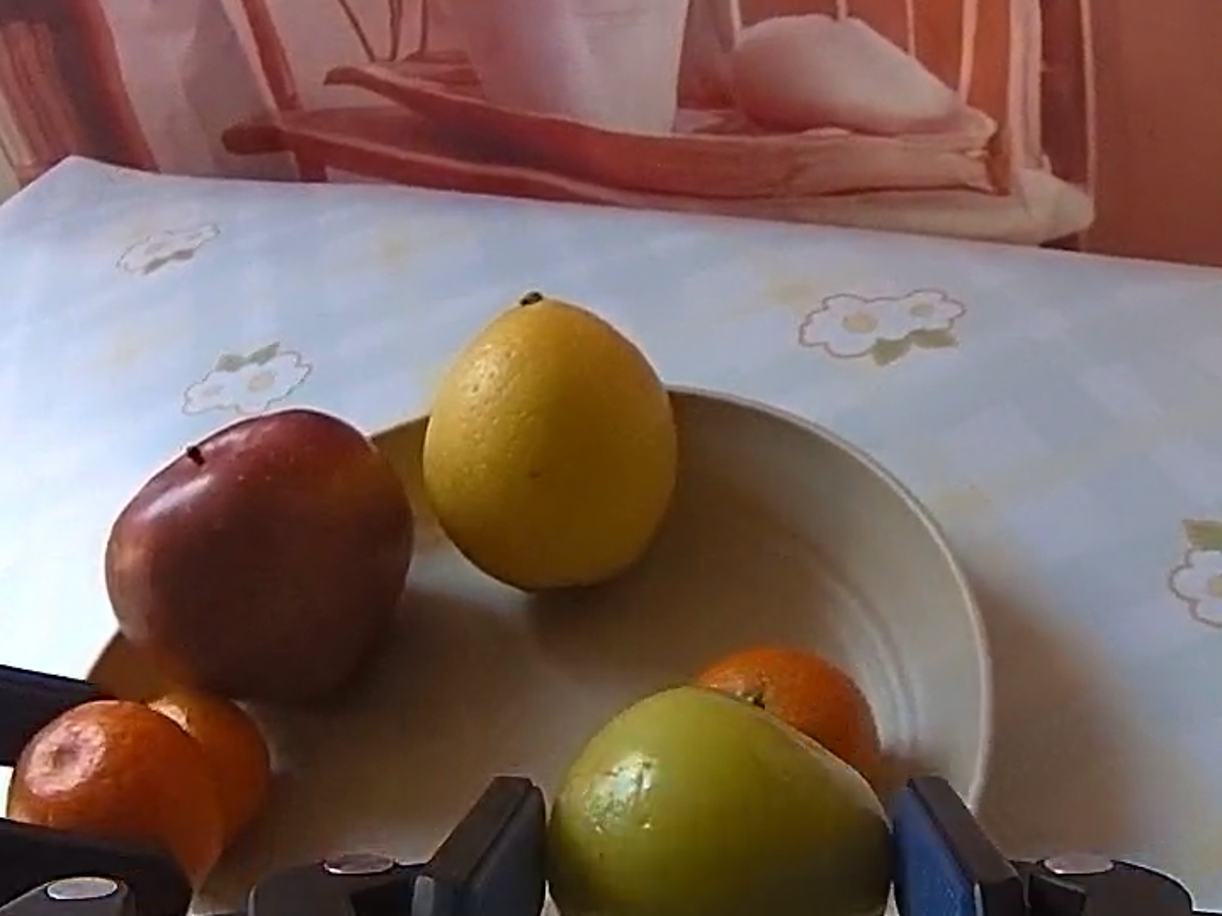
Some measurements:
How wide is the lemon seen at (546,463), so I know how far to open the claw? roughly 2 inches
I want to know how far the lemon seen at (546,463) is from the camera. Roughly 10 inches.
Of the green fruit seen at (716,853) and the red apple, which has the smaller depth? The green fruit is in front.
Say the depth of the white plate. 11 inches, roughly.
